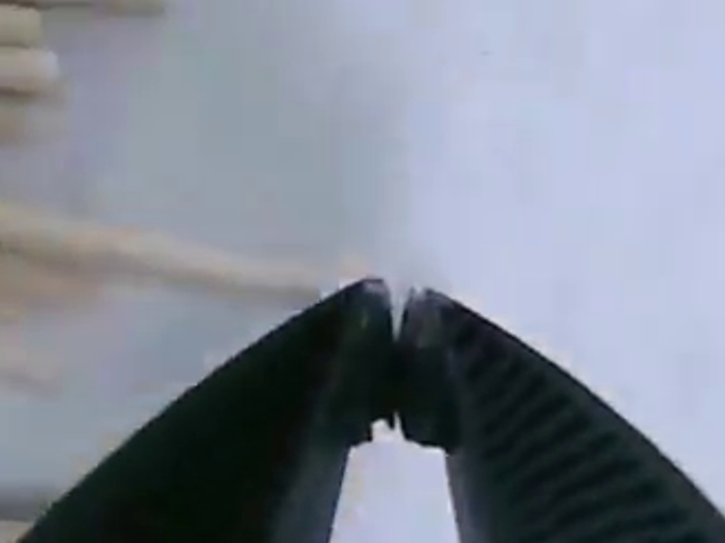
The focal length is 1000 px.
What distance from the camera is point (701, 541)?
89 mm

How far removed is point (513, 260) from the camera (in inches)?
5.33

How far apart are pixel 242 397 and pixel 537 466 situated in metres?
0.033

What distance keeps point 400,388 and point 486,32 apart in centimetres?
4.7

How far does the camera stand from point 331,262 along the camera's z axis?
0.134 m

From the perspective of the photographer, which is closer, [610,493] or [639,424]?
[610,493]

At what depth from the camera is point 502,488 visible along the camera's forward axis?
0.097m

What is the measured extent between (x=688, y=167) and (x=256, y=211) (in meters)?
0.058

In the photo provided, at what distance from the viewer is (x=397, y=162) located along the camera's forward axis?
13.1cm

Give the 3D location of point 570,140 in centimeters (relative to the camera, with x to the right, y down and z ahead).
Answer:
(2.8, -1.7, 13.1)

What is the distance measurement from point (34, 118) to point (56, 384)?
0.115 ft

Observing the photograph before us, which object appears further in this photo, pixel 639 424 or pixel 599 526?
pixel 639 424

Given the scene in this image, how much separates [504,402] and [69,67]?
0.067 m

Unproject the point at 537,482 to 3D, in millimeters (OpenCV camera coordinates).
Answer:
(17, 20, 97)

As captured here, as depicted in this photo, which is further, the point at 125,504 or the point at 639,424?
the point at 639,424

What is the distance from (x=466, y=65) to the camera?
5.04 inches

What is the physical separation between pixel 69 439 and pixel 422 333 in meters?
0.050

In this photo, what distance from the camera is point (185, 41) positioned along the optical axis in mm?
126

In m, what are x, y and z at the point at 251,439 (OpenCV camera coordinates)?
(-0.011, 0.017, 0.105)

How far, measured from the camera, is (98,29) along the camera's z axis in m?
0.125

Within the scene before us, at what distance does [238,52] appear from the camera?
12.6 cm
